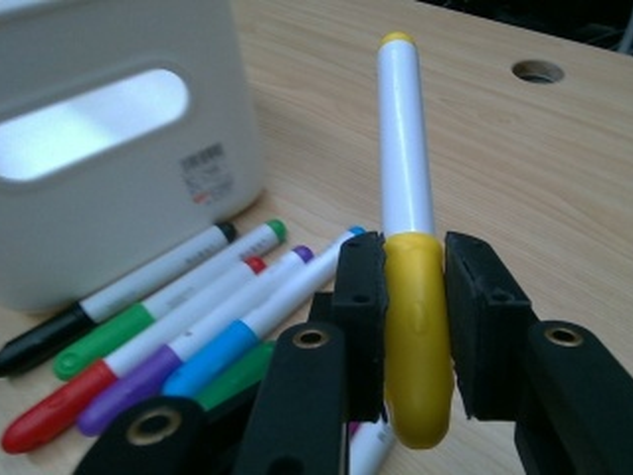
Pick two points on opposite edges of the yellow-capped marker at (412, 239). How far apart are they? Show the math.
True span ≈ 1.3 cm
Edges: (386, 241), (437, 239)
Span in pixels = √((437 - 386)² + (241 - 239)²) = 51 px
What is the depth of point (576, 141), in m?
0.336
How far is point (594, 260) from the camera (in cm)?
25.7
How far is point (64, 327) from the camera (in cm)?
21.6
